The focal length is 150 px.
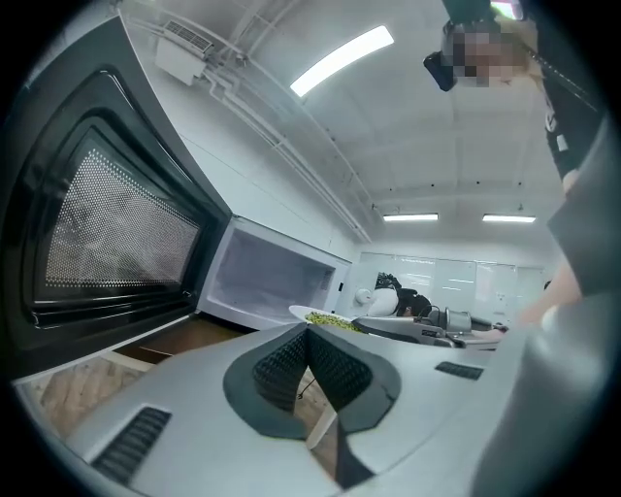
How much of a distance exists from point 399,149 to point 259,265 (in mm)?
3331

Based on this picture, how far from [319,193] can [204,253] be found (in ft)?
9.956

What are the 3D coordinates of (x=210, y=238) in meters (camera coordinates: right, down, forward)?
(-0.198, -0.020, 0.253)

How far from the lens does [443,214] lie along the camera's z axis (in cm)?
309.5

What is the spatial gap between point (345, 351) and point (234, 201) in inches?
99.30

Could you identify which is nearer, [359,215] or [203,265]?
[203,265]

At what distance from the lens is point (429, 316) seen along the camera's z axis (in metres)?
0.151

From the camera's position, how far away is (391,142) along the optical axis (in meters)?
2.258

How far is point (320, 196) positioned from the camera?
314.6 centimetres

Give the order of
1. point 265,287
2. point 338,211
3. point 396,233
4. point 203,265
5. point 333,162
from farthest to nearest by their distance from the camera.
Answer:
point 396,233
point 338,211
point 333,162
point 265,287
point 203,265

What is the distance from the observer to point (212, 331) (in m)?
0.241

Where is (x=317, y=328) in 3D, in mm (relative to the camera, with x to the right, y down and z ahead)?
(5, 55, 93)

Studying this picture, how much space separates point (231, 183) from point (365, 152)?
269.5 centimetres

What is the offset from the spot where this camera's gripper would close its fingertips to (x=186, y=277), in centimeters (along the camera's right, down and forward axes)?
(-24.0, 0.0, 11.2)

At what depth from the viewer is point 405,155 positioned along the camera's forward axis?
7.851 ft

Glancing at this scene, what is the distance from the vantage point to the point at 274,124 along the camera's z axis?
6.714 ft

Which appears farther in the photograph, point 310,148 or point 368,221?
point 368,221

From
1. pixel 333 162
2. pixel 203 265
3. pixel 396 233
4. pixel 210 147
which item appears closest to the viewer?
pixel 203 265

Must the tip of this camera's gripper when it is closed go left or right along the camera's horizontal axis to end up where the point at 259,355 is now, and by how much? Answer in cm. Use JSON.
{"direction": "left", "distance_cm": 3.3}

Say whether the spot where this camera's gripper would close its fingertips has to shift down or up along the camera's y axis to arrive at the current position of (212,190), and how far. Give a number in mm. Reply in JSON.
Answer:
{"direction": "up", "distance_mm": 145}

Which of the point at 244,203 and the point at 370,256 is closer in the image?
the point at 244,203

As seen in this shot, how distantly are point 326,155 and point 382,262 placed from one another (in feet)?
10.235

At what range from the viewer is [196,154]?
1.599 metres

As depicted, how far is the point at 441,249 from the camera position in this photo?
3.025 m

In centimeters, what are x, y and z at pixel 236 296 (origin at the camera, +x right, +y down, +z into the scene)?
(-22.9, 14.7, 40.7)

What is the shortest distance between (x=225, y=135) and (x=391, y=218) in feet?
12.234

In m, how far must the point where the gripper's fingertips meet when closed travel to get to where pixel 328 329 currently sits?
0.019
